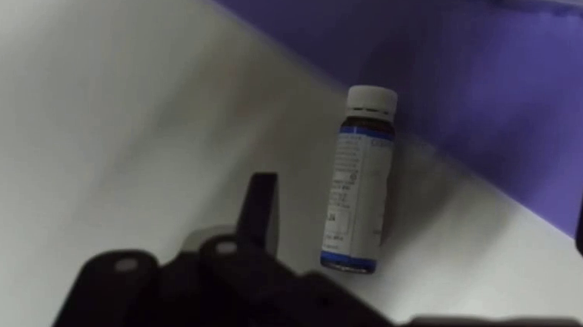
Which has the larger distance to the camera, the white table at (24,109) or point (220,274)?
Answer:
white table at (24,109)
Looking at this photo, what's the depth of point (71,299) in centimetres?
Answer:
10
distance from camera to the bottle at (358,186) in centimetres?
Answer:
23
